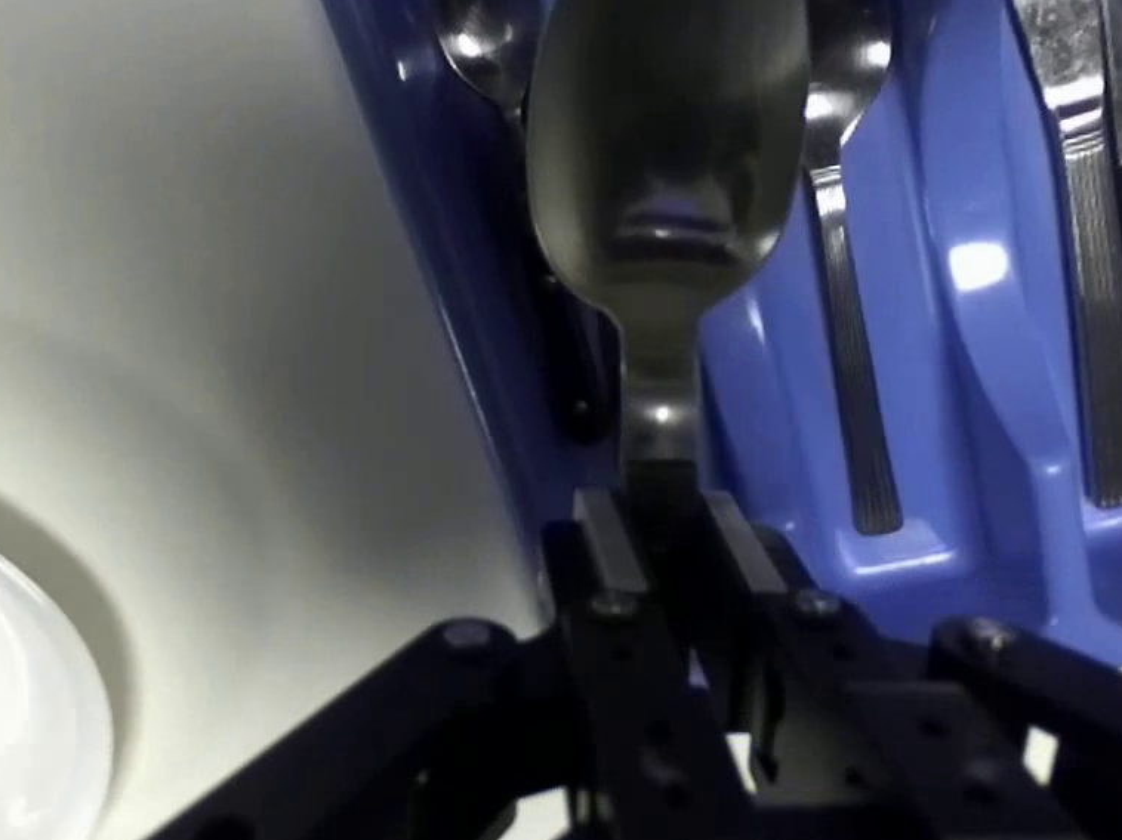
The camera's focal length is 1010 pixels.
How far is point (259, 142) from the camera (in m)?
0.297
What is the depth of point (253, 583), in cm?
36.3
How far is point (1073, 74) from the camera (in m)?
0.257
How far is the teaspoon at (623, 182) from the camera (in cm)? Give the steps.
Actual size: about 4.2 cm
Opposite edges: (525, 173), (789, 198)
Size in pixels = sqrt((789 - 525)^2 + (198 - 173)^2) = 265 px
Distance = focal length * actual size / size in pixels = 1010 * 4.2 / 265 = 16.0 cm
